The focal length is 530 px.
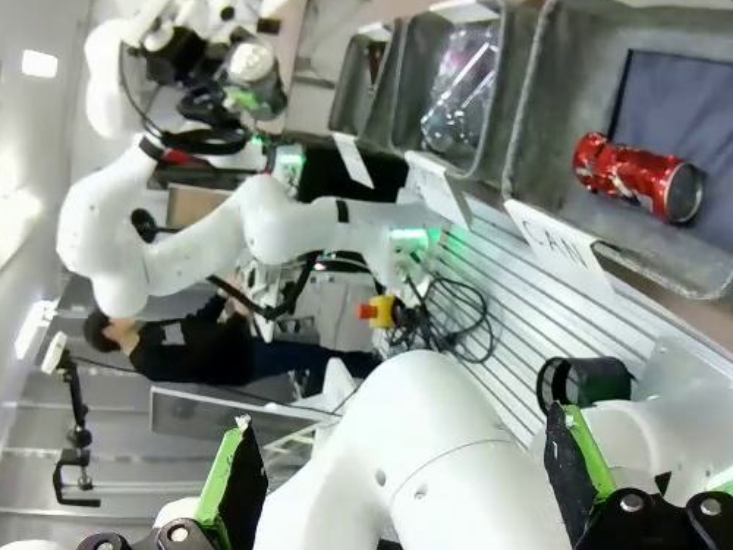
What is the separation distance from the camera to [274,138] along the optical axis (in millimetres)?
1803

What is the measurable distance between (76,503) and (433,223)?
793 millimetres

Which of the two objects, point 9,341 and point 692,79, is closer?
point 692,79

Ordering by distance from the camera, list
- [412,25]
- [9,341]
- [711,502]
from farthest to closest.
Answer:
[9,341], [412,25], [711,502]

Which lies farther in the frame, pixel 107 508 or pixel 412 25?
pixel 107 508

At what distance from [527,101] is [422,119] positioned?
26.1 centimetres

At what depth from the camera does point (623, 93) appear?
0.469 m

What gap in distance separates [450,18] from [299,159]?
1.176m

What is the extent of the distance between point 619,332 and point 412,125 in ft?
1.314

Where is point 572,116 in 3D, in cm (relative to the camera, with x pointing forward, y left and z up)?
(50.7, -21.0, 16.5)

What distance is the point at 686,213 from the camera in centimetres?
38.5

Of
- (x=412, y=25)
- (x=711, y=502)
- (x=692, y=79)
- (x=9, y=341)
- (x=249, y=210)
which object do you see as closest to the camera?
(x=711, y=502)

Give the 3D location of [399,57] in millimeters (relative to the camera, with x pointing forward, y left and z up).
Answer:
(700, -45, 301)

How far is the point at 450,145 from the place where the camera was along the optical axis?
0.665 metres

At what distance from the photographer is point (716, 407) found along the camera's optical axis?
385 mm

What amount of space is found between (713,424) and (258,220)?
815 mm

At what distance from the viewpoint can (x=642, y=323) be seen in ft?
1.702

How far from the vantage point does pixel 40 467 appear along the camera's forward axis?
2.738m

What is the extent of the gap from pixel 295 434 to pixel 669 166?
91.8 cm

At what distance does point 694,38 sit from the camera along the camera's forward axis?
38.1 centimetres

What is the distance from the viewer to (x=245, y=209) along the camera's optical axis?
0.988 meters

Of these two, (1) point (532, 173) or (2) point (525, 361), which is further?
(2) point (525, 361)

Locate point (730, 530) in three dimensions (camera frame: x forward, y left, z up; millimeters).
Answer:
(75, -68, -46)
